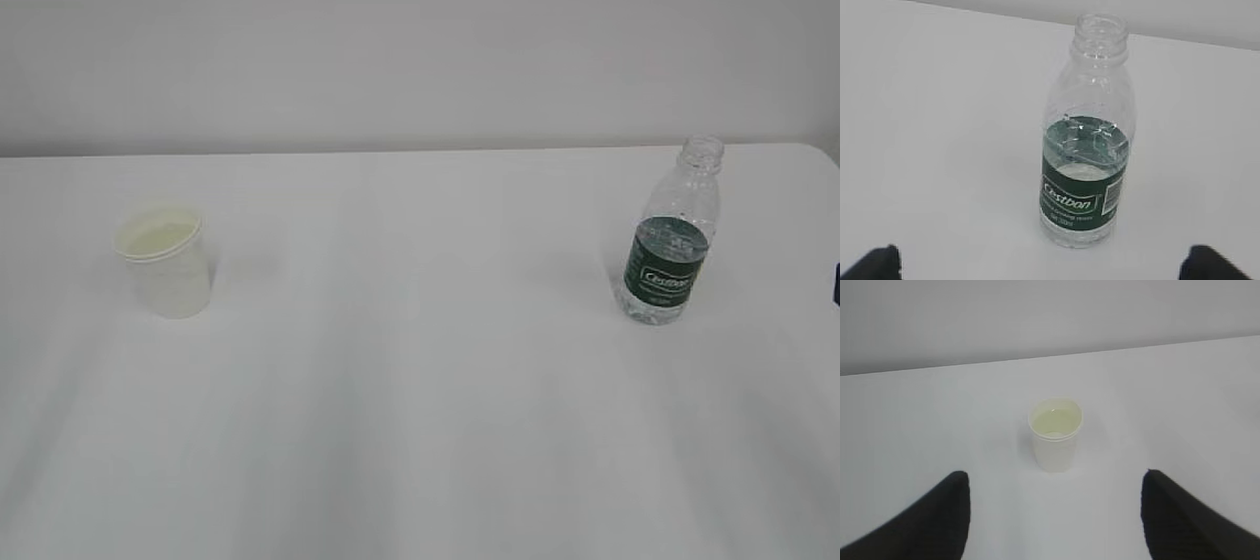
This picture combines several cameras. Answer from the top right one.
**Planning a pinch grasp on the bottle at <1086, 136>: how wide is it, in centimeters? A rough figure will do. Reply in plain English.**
The bottle at <1086, 136> measures 6 cm across.

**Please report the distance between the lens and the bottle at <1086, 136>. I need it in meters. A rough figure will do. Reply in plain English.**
The estimated depth of the bottle at <1086, 136> from the camera is 0.32 m.

